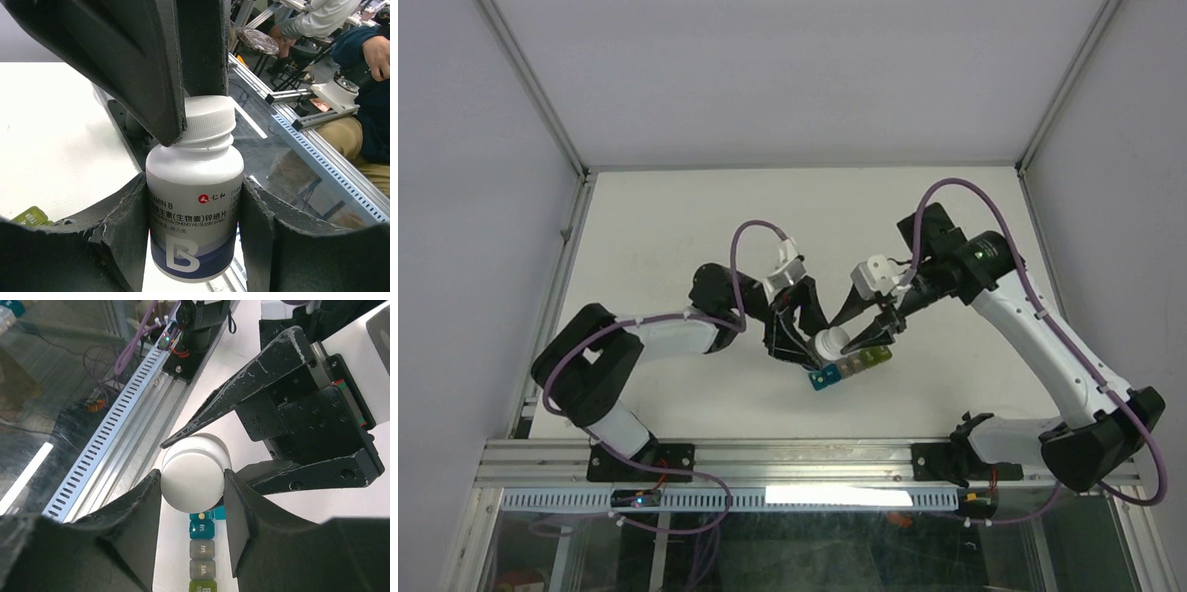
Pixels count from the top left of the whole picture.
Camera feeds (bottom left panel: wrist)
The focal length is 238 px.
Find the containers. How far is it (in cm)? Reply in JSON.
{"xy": [202, 549], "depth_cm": 36.4}
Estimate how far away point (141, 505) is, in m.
0.092
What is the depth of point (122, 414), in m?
0.462
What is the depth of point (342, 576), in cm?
3.8
